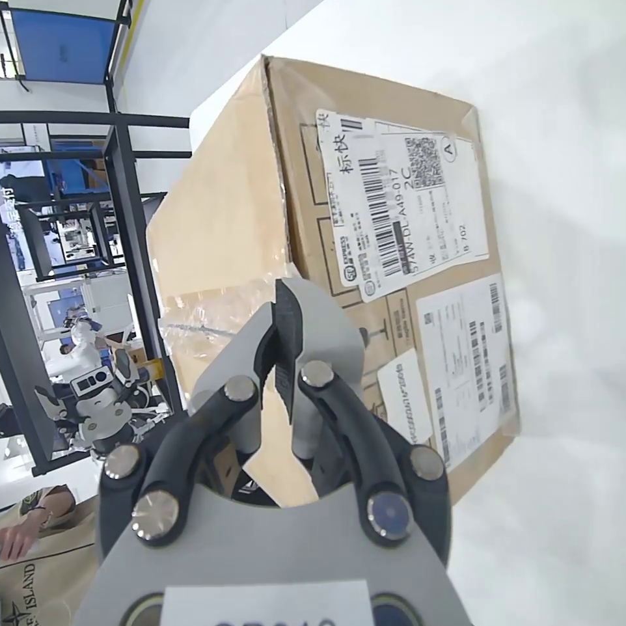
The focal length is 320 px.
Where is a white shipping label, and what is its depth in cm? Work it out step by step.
Pixel: (405, 194)
Edge pixels: (393, 124), (418, 280)
Size in the image = sqrt((418 - 393)^2 + (280 - 124)^2) = 158 px
Real size: about 8.3 cm
Distance = focal length * real size / size in the image = 320 * 8.3 / 158 = 16.8 cm
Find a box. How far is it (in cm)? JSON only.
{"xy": [359, 179], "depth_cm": 14.7}
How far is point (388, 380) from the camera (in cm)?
16.0
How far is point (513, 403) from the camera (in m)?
0.220
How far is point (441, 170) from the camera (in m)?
0.179
